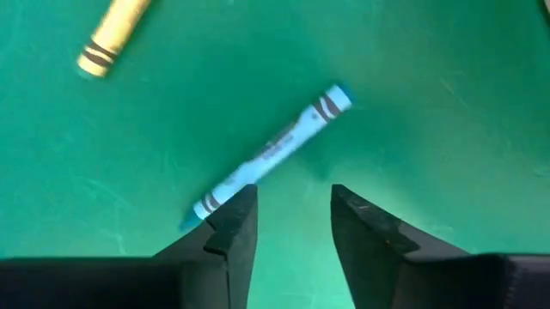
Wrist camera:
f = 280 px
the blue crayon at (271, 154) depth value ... 113 mm
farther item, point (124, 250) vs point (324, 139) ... point (124, 250)
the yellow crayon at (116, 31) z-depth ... 98 mm
